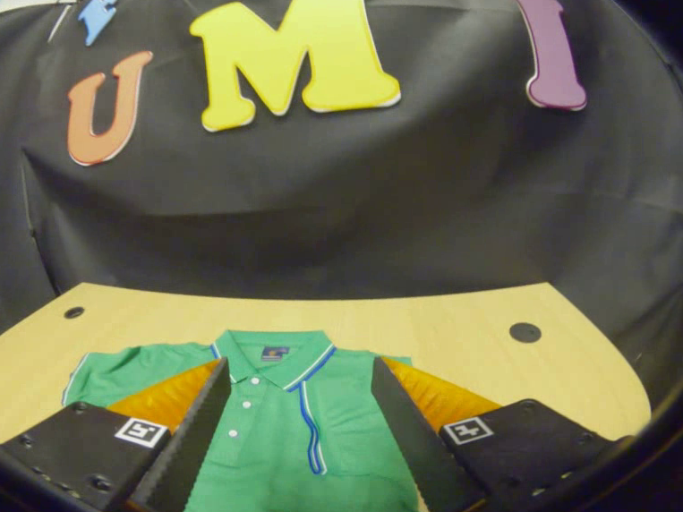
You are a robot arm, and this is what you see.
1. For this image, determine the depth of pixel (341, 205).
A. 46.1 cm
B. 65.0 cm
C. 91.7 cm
A
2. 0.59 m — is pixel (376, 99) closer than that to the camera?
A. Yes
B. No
A
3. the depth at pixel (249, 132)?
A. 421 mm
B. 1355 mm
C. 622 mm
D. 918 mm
A
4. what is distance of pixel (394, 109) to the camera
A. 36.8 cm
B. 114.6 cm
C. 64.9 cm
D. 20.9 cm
A
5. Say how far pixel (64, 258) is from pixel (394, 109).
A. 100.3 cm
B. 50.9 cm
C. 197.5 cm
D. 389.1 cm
A
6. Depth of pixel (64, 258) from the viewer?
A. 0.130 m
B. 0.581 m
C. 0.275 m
B
